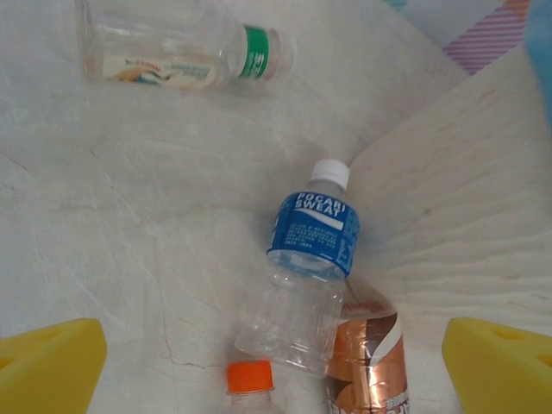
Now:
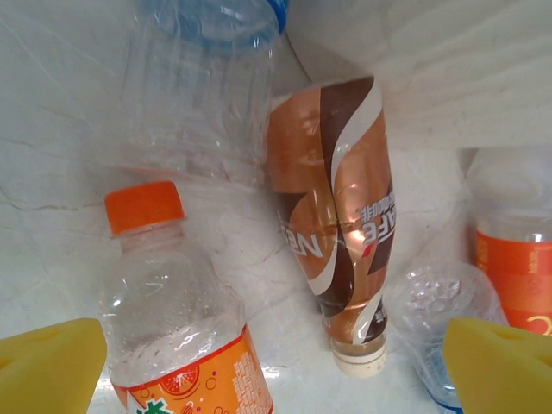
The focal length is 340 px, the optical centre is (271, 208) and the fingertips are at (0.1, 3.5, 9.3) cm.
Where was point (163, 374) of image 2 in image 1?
out of view
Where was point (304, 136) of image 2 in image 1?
[353, 346]
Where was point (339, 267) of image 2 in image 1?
out of view
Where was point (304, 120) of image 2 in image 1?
[355, 336]
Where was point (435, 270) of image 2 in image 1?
out of view
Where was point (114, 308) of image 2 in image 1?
out of view
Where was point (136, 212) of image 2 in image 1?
[245, 380]
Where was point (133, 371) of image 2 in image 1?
out of view
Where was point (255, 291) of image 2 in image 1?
out of view
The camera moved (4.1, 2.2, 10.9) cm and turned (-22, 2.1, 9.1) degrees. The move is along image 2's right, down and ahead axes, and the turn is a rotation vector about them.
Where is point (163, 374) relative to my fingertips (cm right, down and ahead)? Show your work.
Match in image 1: out of view, so can't triangulate
Estimated depth: about 12.1 cm
Right of the camera = (x - centre x) * depth / focal length = (163 - 271) * 12.1 / 340 = -3.8 cm
Down from the camera = (y - centre y) * depth / focal length = (374 - 208) * 12.1 / 340 = 5.9 cm
Offset = (right, down, depth) - fingertips = (-3.8, 5.9, 12.1) - (0.1, 3.5, 9.3) = (-3.9, 2.4, 2.8) cm
Is that point where the fingertips would close? no
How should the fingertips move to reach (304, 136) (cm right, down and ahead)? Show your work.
Match in image 1: (353, 346)
Lens distortion: small
Corrected for the turn = (353, 346) rotated by (22, -2.1, -9.1) degrees = (344, 196)
Parallax in y = 196 - 136 = 60 px
Pixels from centre = 196 - 208 = -12 px
Depth = (focal length * move down - pixels from centre * move ahead) / parallax = (340 * 2.2 - (-12) * 10.9) / 60 = (748 - (-130.8)) / 60 = 878.8 / 60 = 14.6 cm
Right of the camera = (x - centre x) * depth / focal length = (304 - 271) * 14.6 / 340 = 1.4 cm
Down from the camera = (y - centre y) * depth / focal length = (136 - 208) * 14.6 / 340 = -3.1 cm
Offset = (right, down, depth) - fingertips = (1.4, -3.1, 14.6) - (0.1, 3.5, 9.3) = (1.3, -6.6, 5.3) cm
Is that point where the fingertips would close? no
